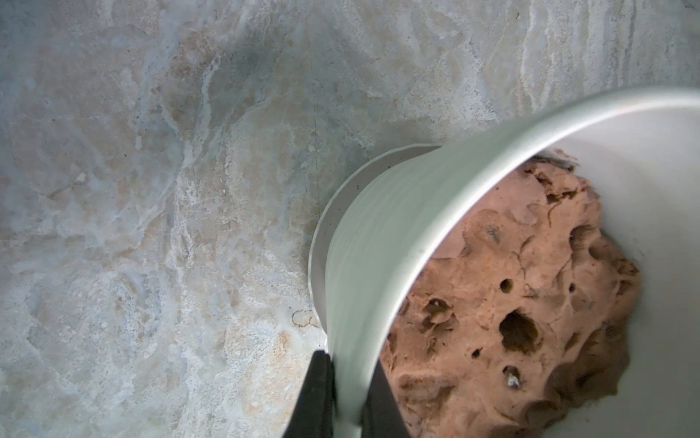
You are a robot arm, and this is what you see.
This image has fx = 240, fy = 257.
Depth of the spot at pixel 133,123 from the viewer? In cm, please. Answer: Around 20.1 cm.
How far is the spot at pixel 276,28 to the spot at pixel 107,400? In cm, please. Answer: Around 34.8 cm.
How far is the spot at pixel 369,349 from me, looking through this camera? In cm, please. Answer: Around 6.5 cm.
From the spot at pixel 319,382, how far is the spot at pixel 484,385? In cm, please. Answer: Around 9.3 cm.
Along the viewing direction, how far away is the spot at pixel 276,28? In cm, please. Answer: Around 20.5 cm.
